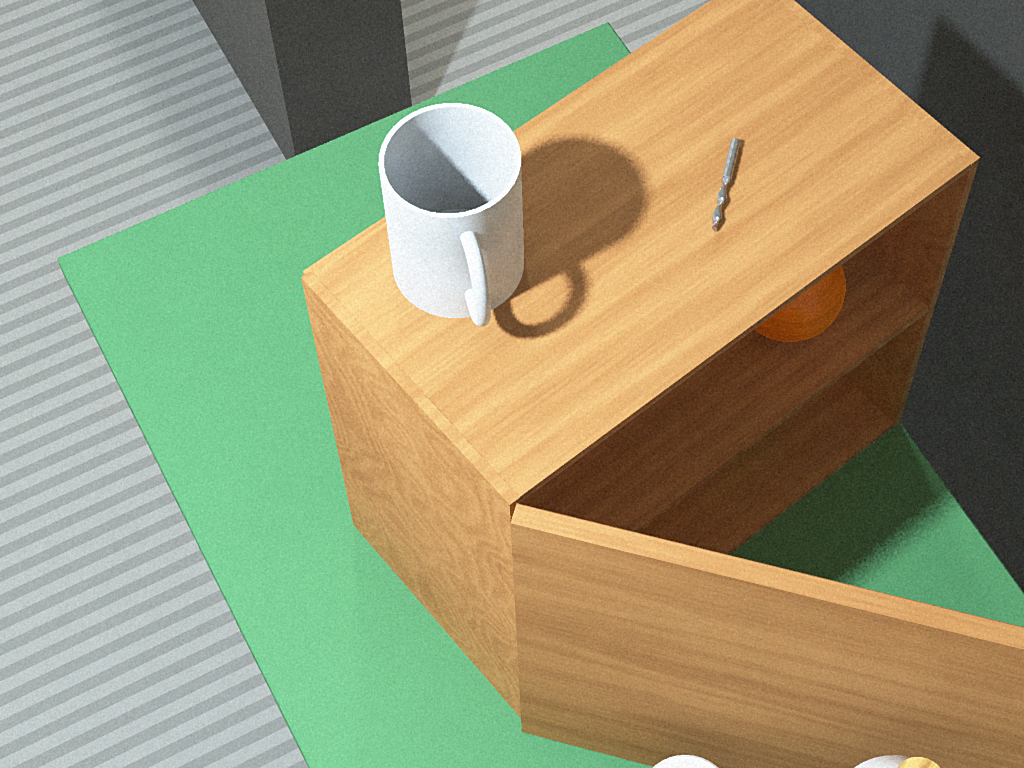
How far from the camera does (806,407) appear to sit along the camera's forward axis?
5.325 feet

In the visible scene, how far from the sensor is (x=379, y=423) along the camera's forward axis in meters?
1.327

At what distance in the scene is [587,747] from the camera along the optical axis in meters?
1.480

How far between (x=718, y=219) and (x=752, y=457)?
1.199ft

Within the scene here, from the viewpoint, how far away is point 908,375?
1547 mm

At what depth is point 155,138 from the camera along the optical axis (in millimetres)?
2723

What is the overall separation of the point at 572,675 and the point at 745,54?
448mm

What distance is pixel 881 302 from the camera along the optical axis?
1.463m

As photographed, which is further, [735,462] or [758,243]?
[735,462]

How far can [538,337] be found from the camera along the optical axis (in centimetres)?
124.6

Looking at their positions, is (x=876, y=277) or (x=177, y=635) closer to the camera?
(x=876, y=277)

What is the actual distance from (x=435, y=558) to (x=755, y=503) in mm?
298

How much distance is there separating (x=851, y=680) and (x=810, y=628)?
71 millimetres

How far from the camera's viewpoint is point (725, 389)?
1428 mm

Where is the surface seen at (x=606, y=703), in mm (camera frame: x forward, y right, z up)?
(1391, 67, -227)

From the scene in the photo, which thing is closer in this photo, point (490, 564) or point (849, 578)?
point (490, 564)

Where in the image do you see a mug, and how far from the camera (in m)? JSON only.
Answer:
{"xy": [452, 179], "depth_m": 1.265}

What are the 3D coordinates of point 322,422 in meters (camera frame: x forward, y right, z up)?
(1.636, -0.158, -0.032)
